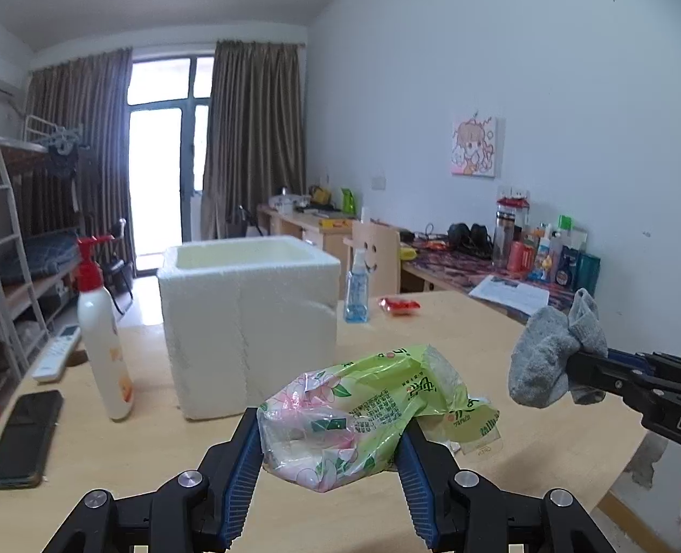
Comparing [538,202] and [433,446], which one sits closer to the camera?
[433,446]

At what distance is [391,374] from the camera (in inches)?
4.23

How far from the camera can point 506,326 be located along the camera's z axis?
2.051ft

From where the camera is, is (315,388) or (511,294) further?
(511,294)

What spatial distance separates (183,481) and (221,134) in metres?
3.78

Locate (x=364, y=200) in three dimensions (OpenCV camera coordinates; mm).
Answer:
(184, -594, 2531)

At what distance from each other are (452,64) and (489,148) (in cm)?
57.9

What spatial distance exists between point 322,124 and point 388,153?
1.31 metres

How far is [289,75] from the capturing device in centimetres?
335.9

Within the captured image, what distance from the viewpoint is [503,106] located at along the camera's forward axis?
1251 mm

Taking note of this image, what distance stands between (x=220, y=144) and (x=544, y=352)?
3727 millimetres

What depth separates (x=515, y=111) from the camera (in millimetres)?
1200

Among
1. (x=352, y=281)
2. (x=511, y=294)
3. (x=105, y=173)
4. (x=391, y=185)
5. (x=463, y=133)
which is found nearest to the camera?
(x=352, y=281)

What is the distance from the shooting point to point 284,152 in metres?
3.58

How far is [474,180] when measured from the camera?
4.907 ft

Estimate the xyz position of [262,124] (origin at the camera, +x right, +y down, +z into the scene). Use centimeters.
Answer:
(-84.6, -173.9, 340.2)

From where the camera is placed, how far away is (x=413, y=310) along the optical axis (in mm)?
670

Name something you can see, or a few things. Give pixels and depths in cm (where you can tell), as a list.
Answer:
- remote [57, 352]: 36.7 cm
- black phone [25, 440]
- wooden table [114, 457]: 23.3 cm
- lotion bottle [101, 331]: 26.6 cm
- blue spray bottle [357, 289]: 58.1 cm
- red packet [399, 305]: 63.3 cm
